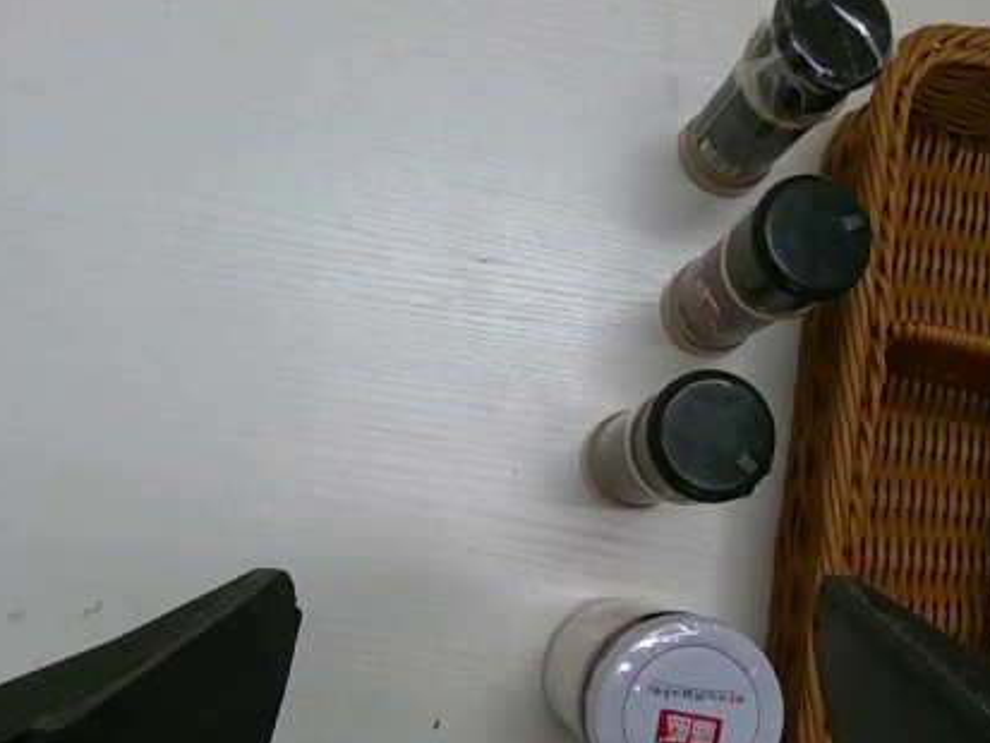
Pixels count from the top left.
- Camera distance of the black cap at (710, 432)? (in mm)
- About 282 mm.
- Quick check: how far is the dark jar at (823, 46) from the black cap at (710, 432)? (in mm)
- About 129 mm.
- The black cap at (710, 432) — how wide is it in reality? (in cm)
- About 4.0 cm.
